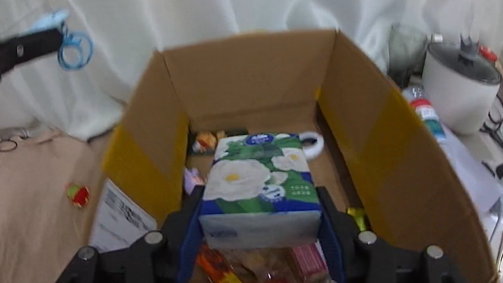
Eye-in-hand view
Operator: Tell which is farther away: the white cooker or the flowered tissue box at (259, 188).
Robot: The white cooker is deeper.
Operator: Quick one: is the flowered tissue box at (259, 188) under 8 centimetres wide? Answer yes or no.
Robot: Yes.
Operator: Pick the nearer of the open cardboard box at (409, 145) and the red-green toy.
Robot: The open cardboard box is closer to the camera.
